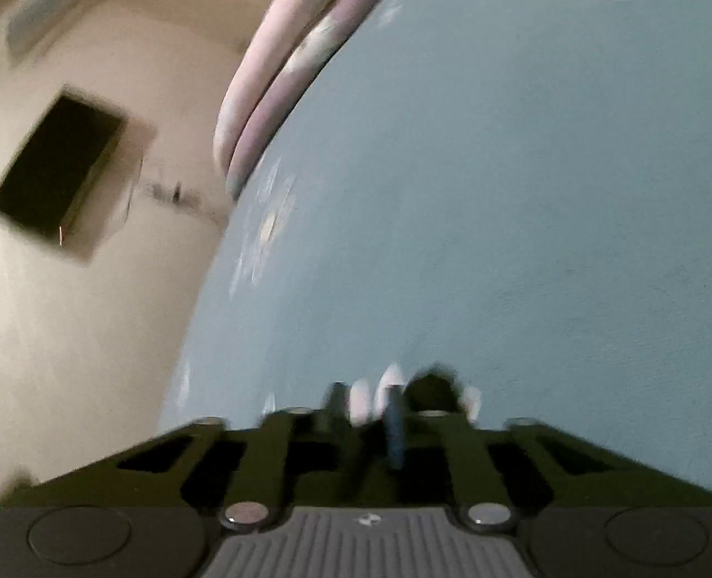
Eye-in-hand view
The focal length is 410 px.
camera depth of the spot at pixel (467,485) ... 7 centimeters
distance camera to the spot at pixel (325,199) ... 39 centimeters
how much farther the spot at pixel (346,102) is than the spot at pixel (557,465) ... 42 centimeters
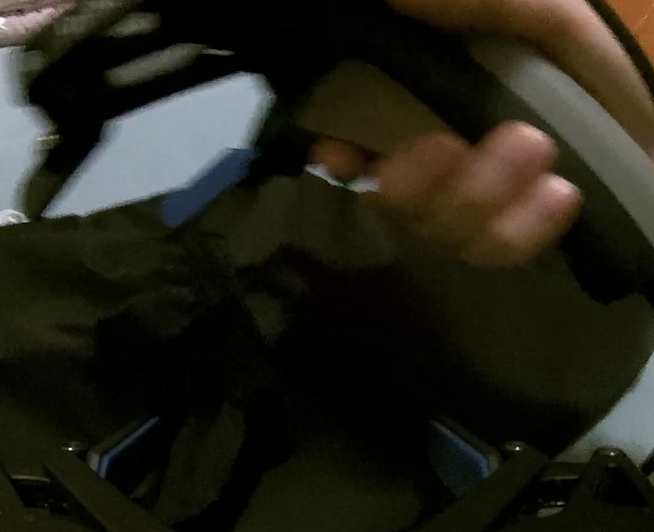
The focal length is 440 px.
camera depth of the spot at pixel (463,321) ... 25 centimeters
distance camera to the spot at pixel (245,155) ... 19 centimeters
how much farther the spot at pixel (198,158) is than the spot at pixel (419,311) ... 11 centimeters
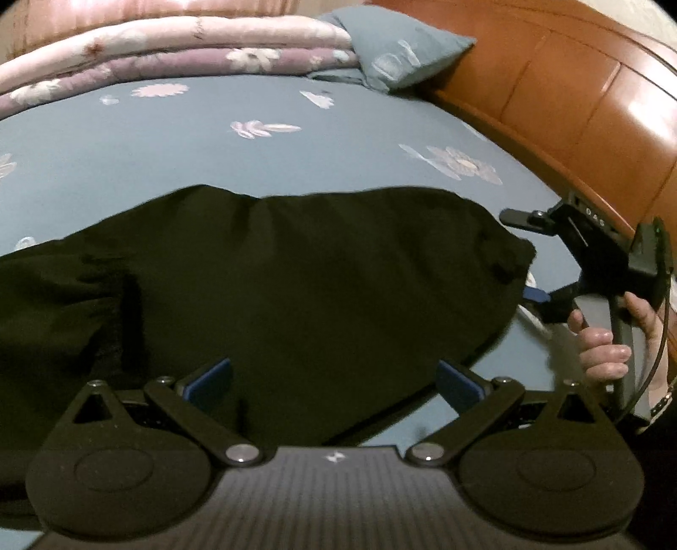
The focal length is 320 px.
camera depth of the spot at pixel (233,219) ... 28 centimeters
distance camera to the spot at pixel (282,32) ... 77 centimeters
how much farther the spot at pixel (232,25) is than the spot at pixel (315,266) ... 43 centimeters
